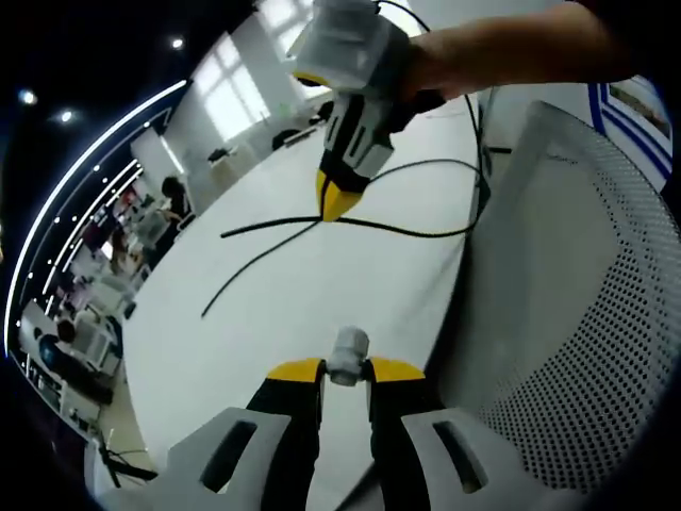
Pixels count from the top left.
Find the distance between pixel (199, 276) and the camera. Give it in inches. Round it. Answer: 22 in
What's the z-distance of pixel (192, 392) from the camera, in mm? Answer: 292 mm
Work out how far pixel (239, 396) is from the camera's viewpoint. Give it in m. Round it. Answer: 0.27 m
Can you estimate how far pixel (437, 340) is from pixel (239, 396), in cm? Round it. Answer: 29 cm
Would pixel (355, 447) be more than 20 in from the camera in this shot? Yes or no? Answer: no
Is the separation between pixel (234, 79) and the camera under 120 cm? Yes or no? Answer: no
